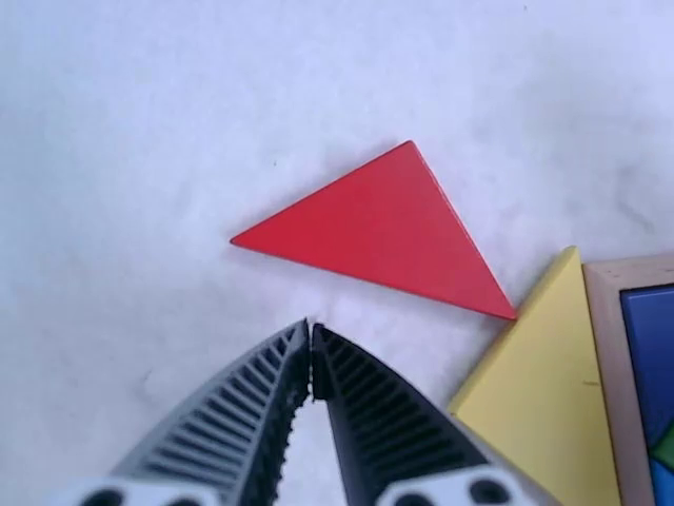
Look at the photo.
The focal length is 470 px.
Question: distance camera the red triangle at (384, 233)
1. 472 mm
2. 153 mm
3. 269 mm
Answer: 2.

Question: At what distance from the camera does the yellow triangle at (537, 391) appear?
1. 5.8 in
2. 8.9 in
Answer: 1.

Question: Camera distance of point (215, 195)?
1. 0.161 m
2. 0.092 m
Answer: 1.

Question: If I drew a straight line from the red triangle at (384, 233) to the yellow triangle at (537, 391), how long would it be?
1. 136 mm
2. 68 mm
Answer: 2.

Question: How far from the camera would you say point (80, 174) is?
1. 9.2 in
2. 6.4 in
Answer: 2.

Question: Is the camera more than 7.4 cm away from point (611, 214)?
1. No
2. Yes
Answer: 2.

